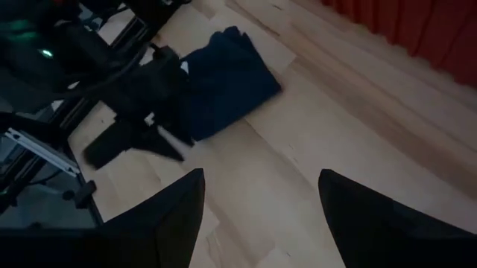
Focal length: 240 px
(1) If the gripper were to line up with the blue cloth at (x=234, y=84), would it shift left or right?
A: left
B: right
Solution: A
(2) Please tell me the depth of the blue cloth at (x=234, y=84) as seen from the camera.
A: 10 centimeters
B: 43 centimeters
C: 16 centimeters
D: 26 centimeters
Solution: B
